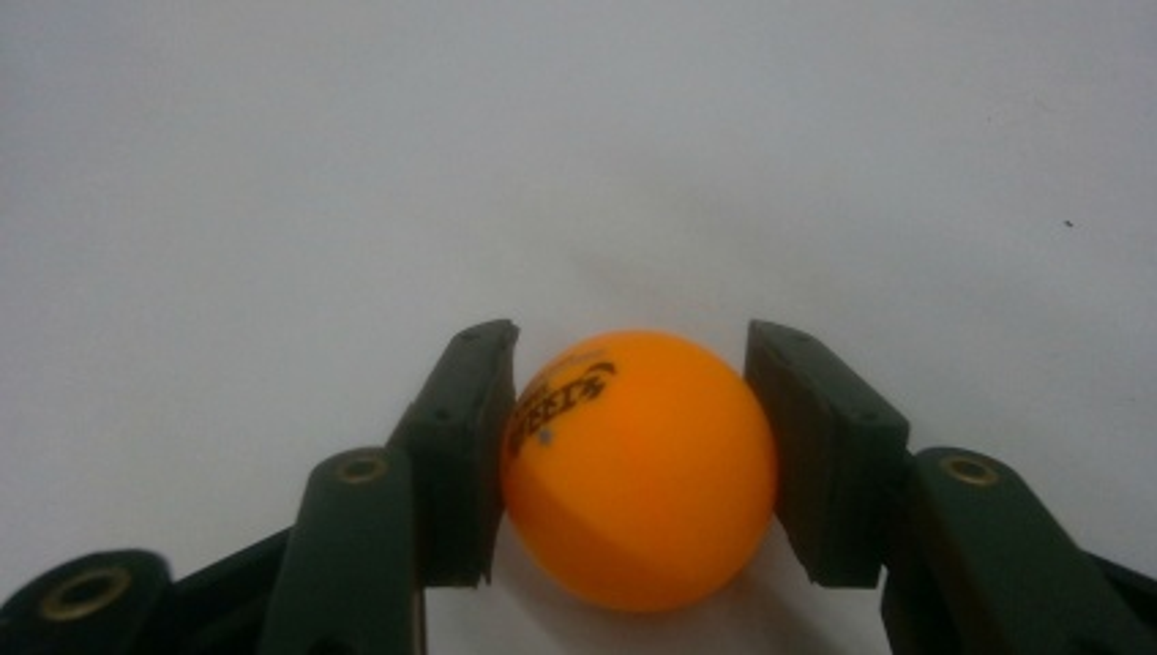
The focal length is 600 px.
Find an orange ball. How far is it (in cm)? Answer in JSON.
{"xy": [639, 446], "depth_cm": 7.1}
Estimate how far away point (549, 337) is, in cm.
13.0
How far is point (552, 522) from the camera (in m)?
0.07
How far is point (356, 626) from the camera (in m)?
0.05
